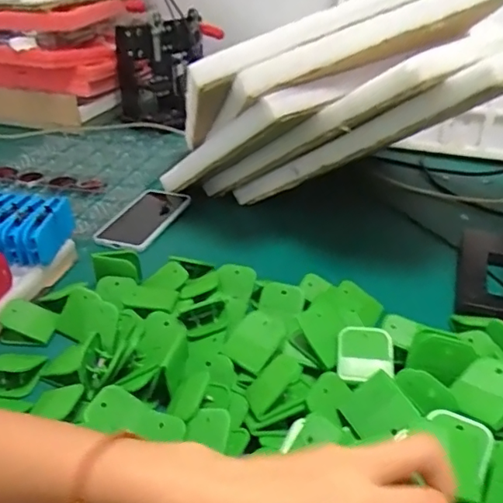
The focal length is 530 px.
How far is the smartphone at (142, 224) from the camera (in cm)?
79.6
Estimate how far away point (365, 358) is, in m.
0.469
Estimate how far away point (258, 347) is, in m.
0.489
